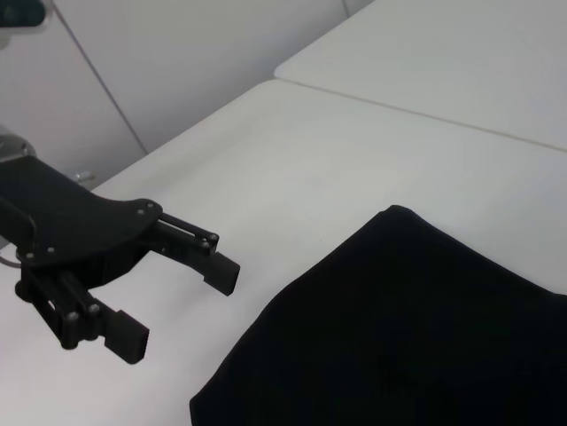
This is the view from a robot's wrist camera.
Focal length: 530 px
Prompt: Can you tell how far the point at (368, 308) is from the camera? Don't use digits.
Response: thirty-seven centimetres

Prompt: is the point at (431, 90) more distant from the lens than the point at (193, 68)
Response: no

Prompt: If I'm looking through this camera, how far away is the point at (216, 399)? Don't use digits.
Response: thirty-five centimetres

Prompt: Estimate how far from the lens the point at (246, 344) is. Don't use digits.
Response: thirty-six centimetres

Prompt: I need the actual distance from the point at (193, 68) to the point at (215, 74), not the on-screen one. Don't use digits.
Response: four centimetres

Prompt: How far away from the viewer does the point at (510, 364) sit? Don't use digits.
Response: thirty centimetres

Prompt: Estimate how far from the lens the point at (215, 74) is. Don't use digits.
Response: eighty centimetres

